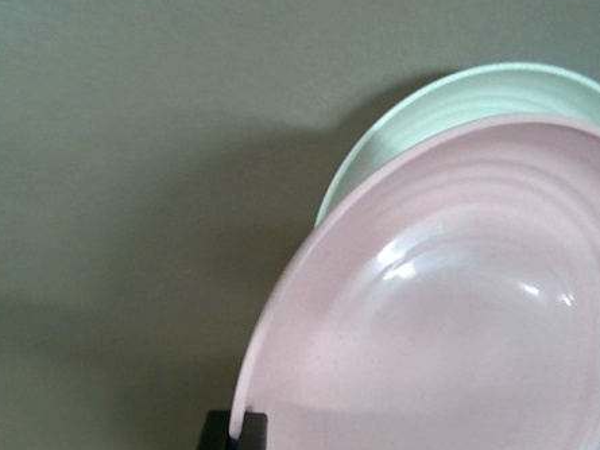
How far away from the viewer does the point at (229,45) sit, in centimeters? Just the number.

24.9

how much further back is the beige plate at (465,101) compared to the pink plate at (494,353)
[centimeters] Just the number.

5.3

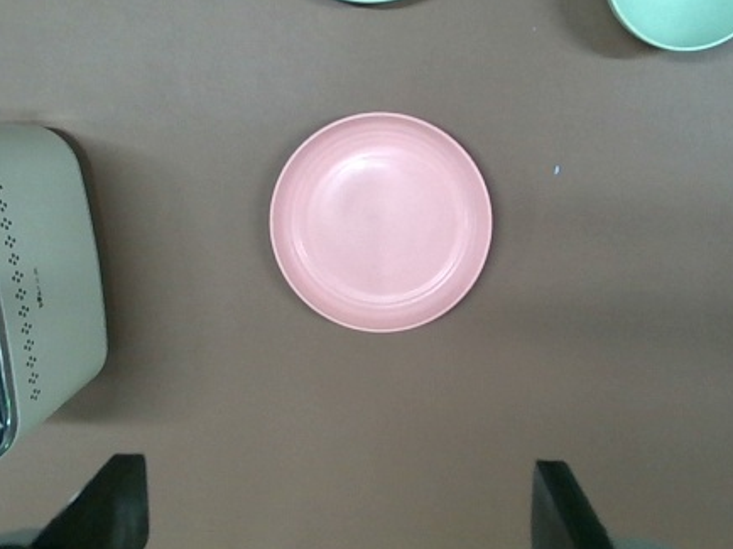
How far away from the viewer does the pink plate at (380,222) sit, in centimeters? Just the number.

60.4

